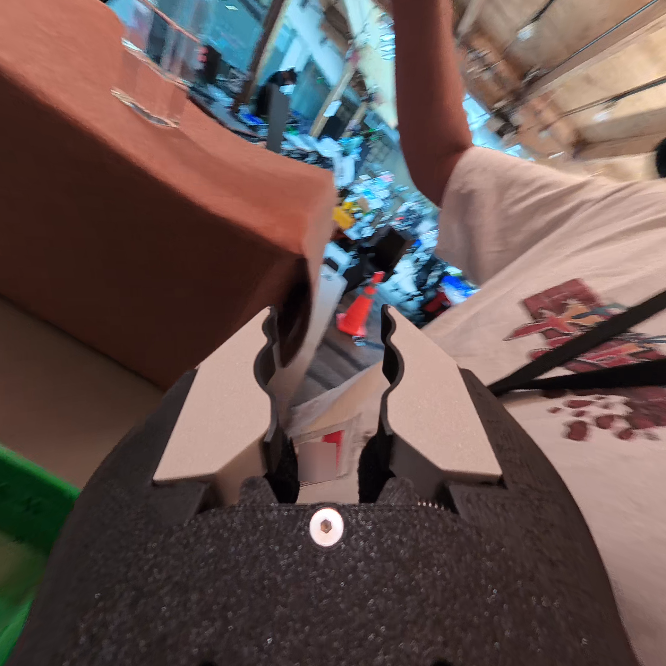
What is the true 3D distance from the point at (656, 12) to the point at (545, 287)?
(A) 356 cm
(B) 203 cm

(A) 356 cm

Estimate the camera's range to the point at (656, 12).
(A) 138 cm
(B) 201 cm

(B) 201 cm

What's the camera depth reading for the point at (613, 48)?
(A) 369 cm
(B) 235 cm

(B) 235 cm

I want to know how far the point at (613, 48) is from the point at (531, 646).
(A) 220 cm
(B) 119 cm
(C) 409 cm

(C) 409 cm

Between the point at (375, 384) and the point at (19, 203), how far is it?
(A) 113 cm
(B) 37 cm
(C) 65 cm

(B) 37 cm

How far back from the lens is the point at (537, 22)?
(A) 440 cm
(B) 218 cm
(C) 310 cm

(C) 310 cm

